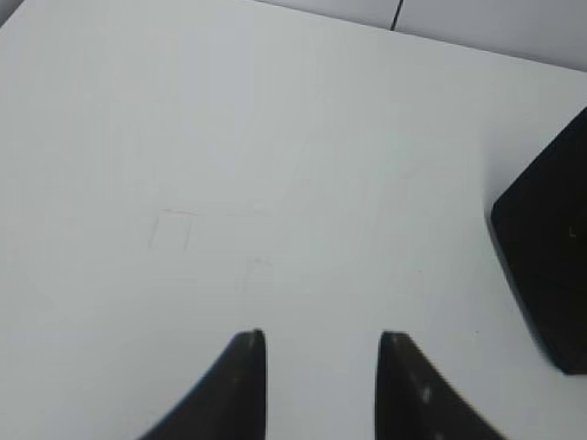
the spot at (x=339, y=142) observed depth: 52.8 cm
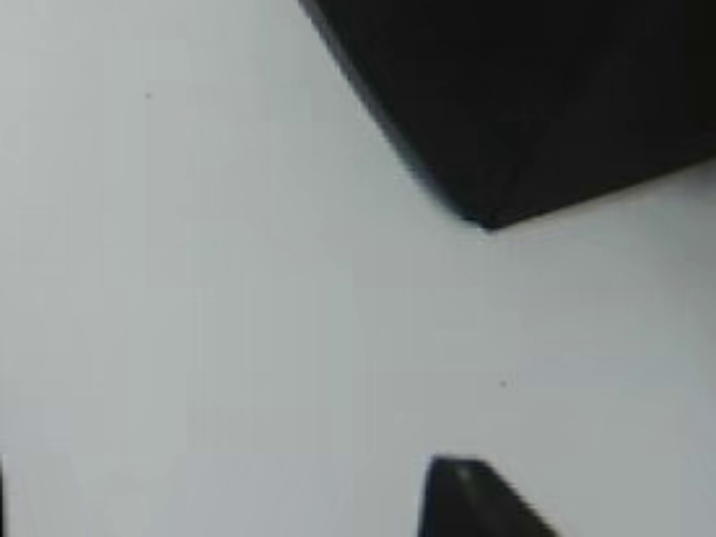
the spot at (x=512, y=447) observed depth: 37.3 cm
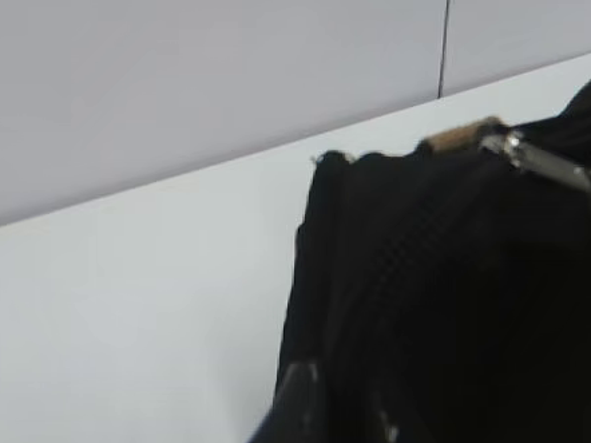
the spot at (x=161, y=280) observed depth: 44.0 cm
